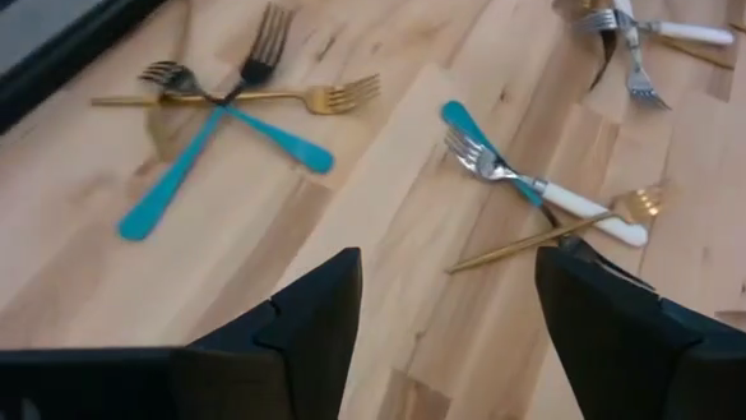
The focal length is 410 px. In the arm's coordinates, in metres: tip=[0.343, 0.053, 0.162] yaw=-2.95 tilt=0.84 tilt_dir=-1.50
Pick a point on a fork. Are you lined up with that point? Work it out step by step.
Fork: at (140, 221)
Spot straight below the gripper: (394, 350)
Offset right in the picture ≈ -0.171 m
Offset up in the picture ≈ 0.077 m
Picture right, in the arm's axes = (cos(yaw), sin(yaw)) = (cos(-2.95), sin(-2.95)) = (-0.982, -0.190)
Picture up, in the arm's axes = (-sin(yaw), cos(yaw)) = (0.190, -0.982)
Move = offset right × picture right + offset up × picture up = -0.171 × (-0.982, -0.190) + 0.077 × (0.190, -0.982) = (0.183, -0.043) m
New position = tip + move = (0.343, 0.053) + (0.183, -0.043) = (0.526, 0.010) m
Length of the move = √(0.183² + (-0.043)²) = 0.188 m
Lined up (within 0.02 m)? 0.188 ≥ 0.02, so no
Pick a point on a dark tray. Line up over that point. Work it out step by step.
Dark tray: at (74, 3)
Spot straight below the gripper: (394, 350)
Offset right in the picture ≈ -0.265 m
Offset up in the picture ≈ 0.255 m
Picture right, in the arm's axes = (cos(yaw), sin(yaw)) = (cos(-2.95), sin(-2.95)) = (-0.982, -0.190)
Picture up, in the arm's axes = (-sin(yaw), cos(yaw)) = (0.190, -0.982)
Move = offset right × picture right + offset up × picture up = -0.265 × (-0.982, -0.190) + 0.255 × (0.190, -0.982) = (0.309, -0.200) m
New position = tip + move = (0.343, 0.053) + (0.309, -0.200) = (0.652, -0.147) m
Length of the move = √(0.309² + (-0.200)²) = 0.368 m
Lined up already (within 0.02 m)? 0.368 ≥ 0.02, so no
